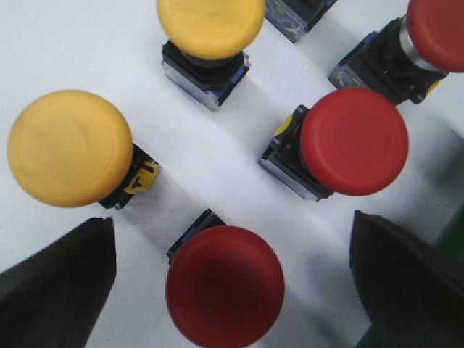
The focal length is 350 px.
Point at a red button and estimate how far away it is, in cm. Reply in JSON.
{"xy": [225, 284], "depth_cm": 11.2}
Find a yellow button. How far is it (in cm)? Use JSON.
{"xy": [71, 146], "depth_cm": 11.3}
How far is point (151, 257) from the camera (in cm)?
18.2
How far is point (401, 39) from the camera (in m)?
0.14
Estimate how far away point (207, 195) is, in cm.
18.9
